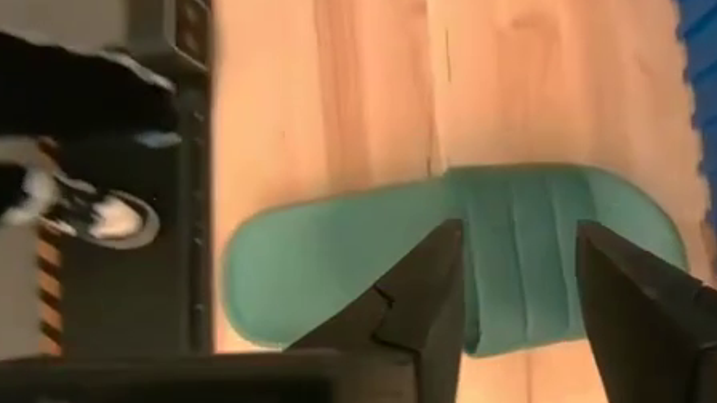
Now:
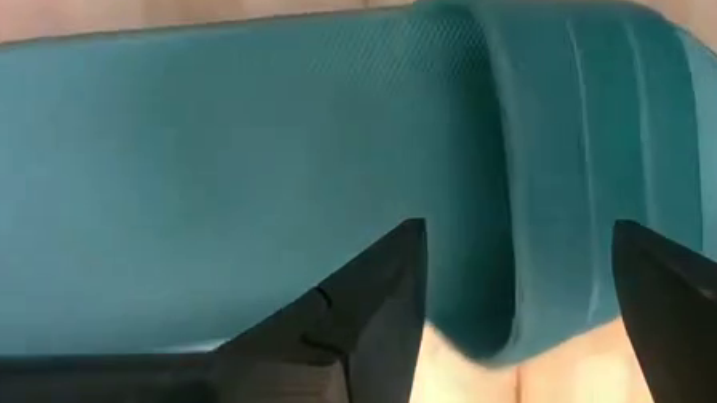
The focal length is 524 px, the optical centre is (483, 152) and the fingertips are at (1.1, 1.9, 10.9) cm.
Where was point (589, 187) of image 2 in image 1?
[521, 266]
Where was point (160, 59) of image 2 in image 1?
[335, 206]
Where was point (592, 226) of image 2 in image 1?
[525, 288]
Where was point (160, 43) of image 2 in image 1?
[336, 200]
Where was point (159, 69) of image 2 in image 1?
[334, 211]
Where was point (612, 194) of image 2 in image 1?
[538, 264]
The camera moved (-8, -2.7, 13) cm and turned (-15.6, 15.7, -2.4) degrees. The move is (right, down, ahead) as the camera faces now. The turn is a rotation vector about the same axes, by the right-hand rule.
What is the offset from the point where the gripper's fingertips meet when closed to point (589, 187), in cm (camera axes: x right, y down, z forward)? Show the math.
Same point in image 1: (521, 266)
Lens distortion: small
Corrected for the turn = (521, 266) rotated by (15.6, -15.7, 2.4) degrees = (374, 120)
Shift in x = 374 - 589 = -215 px
Pixels from centre = 374 - 483 = -109 px
Depth = (focal length * move right - pixels from centre * move ahead) / shift = (524 * (-8) - (-109) * 13) / (-215) = (-4192 - (-1417)) / (-215) = -2775 / (-215) = 12.9 cm
Right of the camera = (x - centre x) * depth / focal length = (589 - 483) * 12.9 / 524 = 2.6 cm
Down from the camera = (y - centre y) * depth / focal length = (187 - 152) * 12.9 / 524 = 0.9 cm
From the fingertips = (right, down, depth) - fingertips = (2.6, 0.9, 12.9) - (1.1, 1.9, 10.9) = (1.5, -1.0, 2.0) cm
Would closing now pinch that exact spot? no
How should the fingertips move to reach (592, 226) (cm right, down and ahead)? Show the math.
Same point in image 1: (525, 288)
Lens distortion: small
Corrected for the turn = (525, 288) rotated by (15.6, -15.7, 2.4) degrees = (377, 141)
Shift in x = 377 - 592 = -215 px
Pixels from centre = 377 - 483 = -106 px
Depth = (focal length * move right - pixels from centre * move ahead) / shift = (524 * (-8) - (-106) * 13) / (-215) = (-4192 - (-1378)) / (-215) = -2814 / (-215) = 13.1 cm
Right of the camera = (x - centre x) * depth / focal length = (592 - 483) * 13.1 / 524 = 2.7 cm
Down from the camera = (y - centre y) * depth / focal length = (226 - 152) * 13.1 / 524 = 1.8 cm
From the fingertips = (right, down, depth) - fingertips = (2.7, 1.8, 13.1) - (1.1, 1.9, 10.9) = (1.6, -0.1, 2.2) cm
Would closing now pinch that exact spot? no
